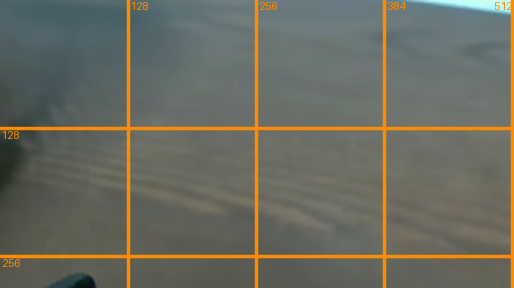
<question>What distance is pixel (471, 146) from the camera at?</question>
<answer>Around 14.7 in</answer>
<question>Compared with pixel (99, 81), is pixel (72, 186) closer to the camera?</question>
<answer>Yes</answer>
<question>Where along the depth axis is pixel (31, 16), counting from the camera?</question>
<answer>Around 21.5 in</answer>
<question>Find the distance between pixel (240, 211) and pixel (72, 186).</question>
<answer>Around 4.0 in</answer>
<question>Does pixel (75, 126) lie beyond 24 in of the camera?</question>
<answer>No</answer>
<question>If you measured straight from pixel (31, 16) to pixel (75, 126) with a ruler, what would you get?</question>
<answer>Around 7.7 in</answer>
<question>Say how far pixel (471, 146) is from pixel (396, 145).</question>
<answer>Around 2.1 in</answer>
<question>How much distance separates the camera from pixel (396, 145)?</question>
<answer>Around 14.8 in</answer>
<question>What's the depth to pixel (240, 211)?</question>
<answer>Around 13.1 in</answer>
